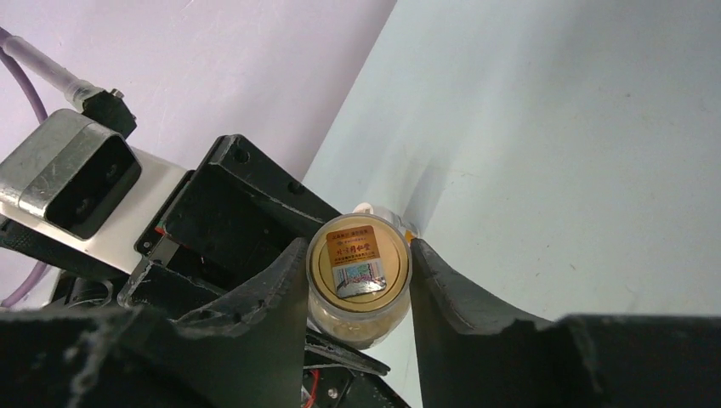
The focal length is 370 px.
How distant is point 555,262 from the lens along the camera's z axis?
0.408 meters

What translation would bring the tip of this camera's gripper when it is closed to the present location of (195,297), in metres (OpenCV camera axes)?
(-0.076, 0.025, 0.017)

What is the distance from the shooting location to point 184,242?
0.178 metres

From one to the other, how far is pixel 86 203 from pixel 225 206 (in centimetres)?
6.1

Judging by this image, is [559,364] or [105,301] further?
[105,301]

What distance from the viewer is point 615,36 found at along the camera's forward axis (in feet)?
1.493

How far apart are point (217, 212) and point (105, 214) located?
4.8 centimetres

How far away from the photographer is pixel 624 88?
1.397ft

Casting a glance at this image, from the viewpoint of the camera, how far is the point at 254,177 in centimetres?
18.9

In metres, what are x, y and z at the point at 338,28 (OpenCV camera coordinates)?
(-0.054, -0.385, 0.791)

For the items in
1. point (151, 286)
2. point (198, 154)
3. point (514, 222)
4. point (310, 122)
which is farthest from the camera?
point (310, 122)

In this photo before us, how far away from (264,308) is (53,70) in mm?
164

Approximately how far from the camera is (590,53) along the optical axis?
0.469 meters

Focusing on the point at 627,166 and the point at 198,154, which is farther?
the point at 198,154

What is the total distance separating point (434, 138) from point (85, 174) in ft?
1.679

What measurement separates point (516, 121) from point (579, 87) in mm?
84

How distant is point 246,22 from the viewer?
675mm

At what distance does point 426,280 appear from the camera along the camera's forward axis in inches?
3.99

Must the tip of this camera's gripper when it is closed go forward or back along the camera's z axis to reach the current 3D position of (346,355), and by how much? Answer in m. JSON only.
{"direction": "forward", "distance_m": 0.020}

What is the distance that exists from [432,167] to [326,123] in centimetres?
35.5

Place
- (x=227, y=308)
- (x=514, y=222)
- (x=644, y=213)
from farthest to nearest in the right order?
(x=514, y=222)
(x=644, y=213)
(x=227, y=308)

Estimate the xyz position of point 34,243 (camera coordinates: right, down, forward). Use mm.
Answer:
(-190, 22, 209)

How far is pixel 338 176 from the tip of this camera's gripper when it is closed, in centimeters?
57.6

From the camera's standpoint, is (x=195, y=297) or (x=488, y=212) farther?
(x=488, y=212)

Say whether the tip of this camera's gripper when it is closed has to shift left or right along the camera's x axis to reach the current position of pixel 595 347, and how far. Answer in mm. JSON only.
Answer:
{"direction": "right", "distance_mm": 21}

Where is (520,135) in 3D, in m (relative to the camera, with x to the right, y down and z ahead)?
(0.213, -0.095, 0.492)

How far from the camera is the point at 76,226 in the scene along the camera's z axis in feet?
0.490
